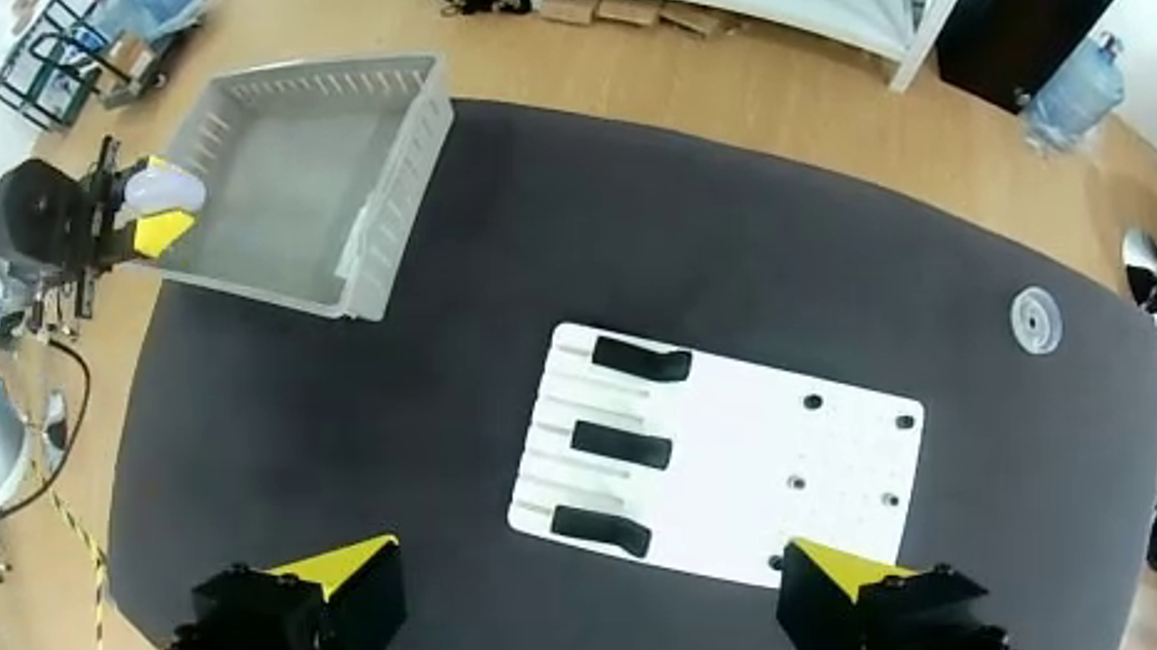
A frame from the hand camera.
Ranking the board seen at (802, 469) and the box seen at (304, 185) by depth, the farther comes out as the box.
The true width of the board seen at (802, 469) is 6.3 inches.
